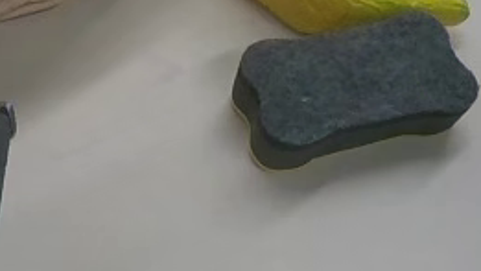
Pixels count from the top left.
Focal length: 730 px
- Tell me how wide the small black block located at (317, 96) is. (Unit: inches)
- approx. 1.4 inches
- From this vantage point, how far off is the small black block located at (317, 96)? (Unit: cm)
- approx. 21.0 centimetres
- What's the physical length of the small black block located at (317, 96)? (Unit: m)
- approx. 0.068 metres
